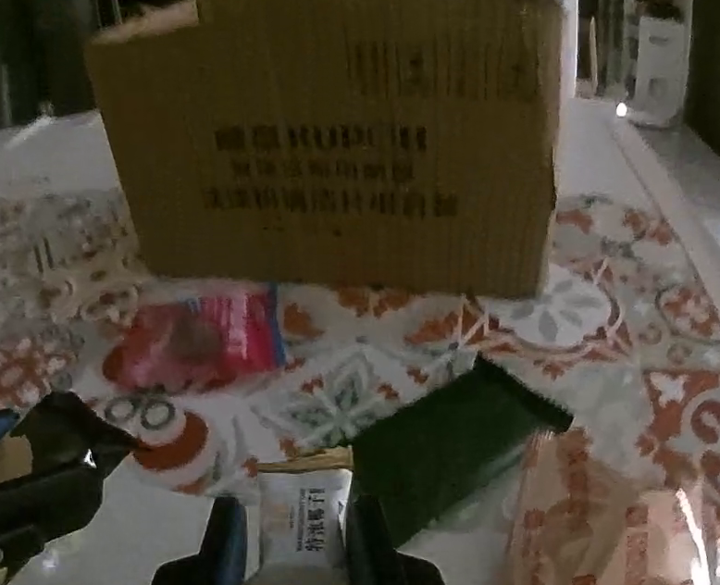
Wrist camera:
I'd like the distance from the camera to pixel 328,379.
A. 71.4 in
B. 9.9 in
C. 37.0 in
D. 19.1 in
B
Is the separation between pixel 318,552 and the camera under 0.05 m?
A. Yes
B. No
B
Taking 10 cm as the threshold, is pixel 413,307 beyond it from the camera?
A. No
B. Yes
B
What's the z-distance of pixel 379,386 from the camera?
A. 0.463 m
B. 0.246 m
B
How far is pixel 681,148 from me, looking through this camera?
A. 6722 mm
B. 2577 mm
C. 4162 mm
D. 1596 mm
B
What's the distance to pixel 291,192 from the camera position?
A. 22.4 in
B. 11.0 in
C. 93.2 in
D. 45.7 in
B
